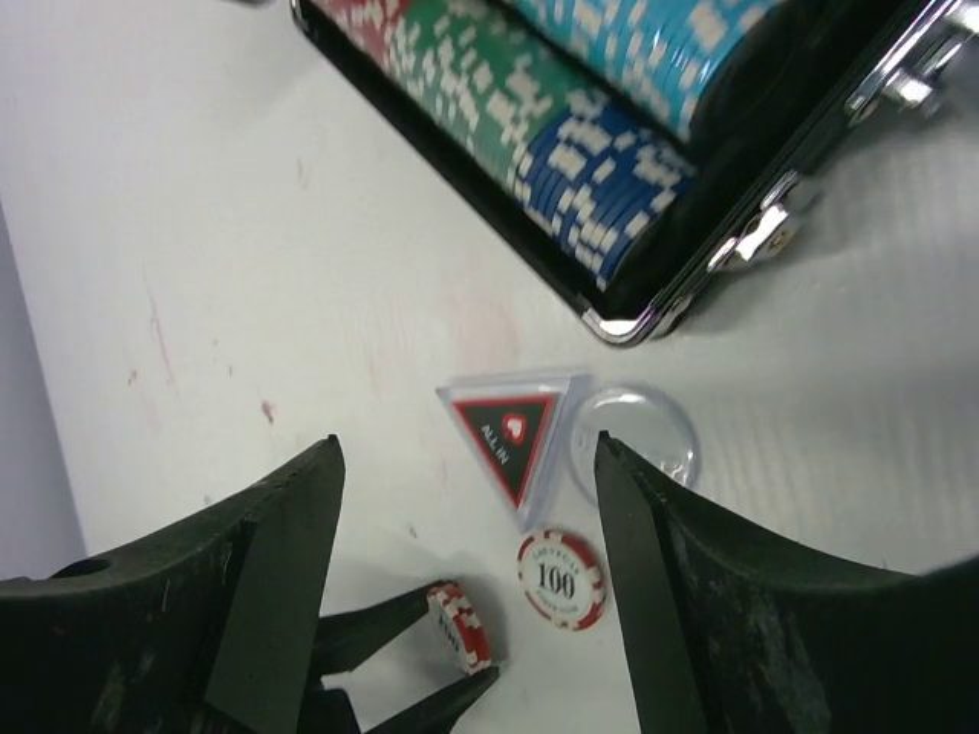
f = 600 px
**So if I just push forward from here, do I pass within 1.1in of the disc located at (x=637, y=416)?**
no

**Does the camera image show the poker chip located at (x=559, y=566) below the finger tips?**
Yes.

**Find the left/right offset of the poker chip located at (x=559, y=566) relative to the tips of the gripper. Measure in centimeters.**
Just about 3.3cm right.

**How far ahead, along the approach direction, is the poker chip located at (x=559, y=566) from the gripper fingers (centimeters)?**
1.4cm in the pointing direction.

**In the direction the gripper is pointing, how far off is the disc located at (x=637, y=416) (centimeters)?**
I'd say 4.1cm.

